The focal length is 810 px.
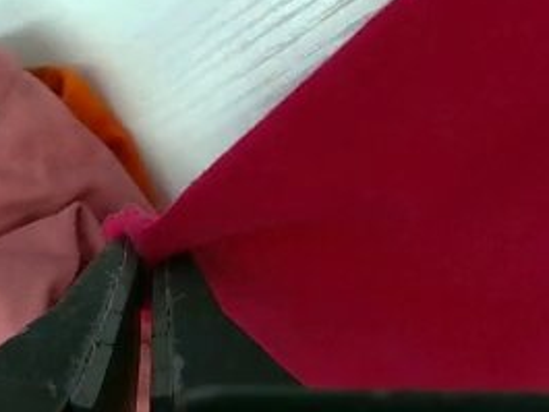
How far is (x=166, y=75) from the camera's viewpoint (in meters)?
0.22

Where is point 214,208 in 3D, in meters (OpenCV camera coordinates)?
(-0.011, 0.000, 0.145)

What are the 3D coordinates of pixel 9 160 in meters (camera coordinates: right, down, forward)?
(-0.068, -0.012, 0.201)

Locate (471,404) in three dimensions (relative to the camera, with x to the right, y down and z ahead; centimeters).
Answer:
(0.8, 0.9, 3.7)

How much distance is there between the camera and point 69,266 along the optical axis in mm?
188

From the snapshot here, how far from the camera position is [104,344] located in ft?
0.30

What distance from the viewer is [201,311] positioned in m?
0.11

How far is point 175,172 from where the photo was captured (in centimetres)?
22.6

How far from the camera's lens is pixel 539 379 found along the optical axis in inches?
7.81

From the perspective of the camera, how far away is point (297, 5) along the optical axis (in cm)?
20.0

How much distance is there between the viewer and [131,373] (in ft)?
0.28

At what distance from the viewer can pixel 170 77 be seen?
0.711 ft
